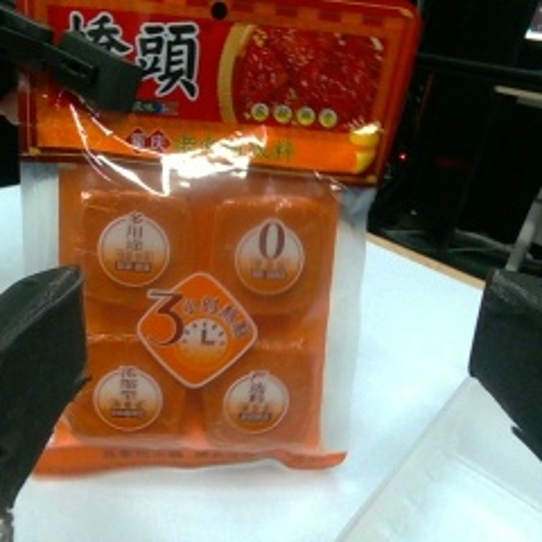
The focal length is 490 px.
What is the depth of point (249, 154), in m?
0.241
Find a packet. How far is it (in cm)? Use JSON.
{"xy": [199, 195], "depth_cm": 23.7}
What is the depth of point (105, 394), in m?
0.255
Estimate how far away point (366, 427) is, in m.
0.340
